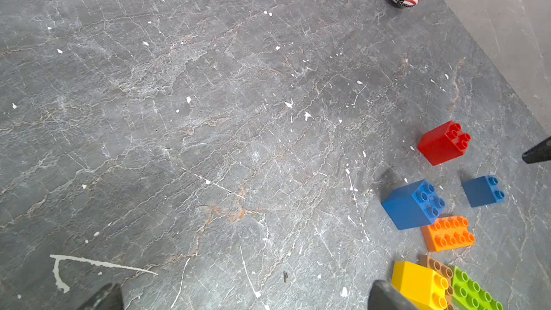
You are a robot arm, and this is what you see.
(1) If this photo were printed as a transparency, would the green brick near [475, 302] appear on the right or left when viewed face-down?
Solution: left
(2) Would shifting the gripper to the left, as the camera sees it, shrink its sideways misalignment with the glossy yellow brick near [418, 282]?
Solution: no
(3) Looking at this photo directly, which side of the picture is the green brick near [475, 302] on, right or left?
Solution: right
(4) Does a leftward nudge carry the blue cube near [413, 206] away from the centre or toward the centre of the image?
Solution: toward the centre
